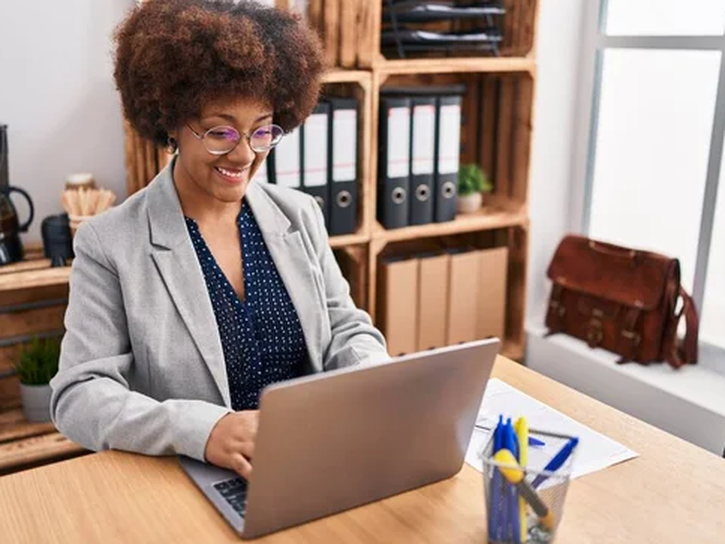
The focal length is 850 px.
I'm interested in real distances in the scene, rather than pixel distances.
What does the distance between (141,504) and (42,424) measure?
3.80 ft

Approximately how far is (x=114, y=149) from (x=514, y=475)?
166 centimetres

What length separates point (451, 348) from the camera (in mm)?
1083

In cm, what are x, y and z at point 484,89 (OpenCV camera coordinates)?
(41, -62, 289)

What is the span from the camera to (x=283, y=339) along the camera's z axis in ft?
5.14

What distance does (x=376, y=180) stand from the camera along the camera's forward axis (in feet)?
8.27

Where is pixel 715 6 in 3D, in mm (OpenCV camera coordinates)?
(1037, -780, 2535)

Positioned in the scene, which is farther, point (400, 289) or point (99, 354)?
point (400, 289)

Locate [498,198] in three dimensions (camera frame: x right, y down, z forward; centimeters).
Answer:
(46, -25, 291)

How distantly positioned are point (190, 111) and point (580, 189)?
1.91 m

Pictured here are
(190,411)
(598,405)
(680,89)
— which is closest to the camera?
(190,411)

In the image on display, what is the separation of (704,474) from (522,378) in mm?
392

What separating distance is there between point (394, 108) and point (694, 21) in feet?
3.20

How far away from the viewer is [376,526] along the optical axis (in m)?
1.11

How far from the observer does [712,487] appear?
48.7 inches

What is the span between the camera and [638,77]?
2815 millimetres

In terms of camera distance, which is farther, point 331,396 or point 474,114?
point 474,114

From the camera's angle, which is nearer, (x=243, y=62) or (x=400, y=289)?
(x=243, y=62)

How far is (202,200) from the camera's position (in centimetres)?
156

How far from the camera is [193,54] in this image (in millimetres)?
1406

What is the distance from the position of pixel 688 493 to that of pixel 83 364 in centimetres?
93

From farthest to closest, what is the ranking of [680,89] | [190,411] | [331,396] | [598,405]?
1. [680,89]
2. [598,405]
3. [190,411]
4. [331,396]

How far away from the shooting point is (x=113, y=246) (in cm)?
142
